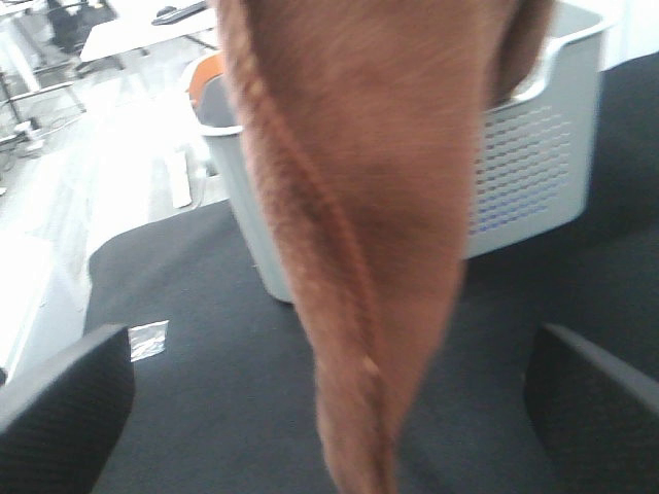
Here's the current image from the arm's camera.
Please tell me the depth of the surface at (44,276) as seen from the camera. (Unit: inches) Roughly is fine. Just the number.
27

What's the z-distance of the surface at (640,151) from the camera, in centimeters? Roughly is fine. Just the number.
49

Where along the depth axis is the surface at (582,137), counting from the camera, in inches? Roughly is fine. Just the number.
15

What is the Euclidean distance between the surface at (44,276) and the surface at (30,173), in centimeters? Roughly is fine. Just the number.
186

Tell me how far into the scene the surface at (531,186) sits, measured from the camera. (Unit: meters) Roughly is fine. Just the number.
0.40

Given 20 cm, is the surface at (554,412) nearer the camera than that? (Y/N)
Y

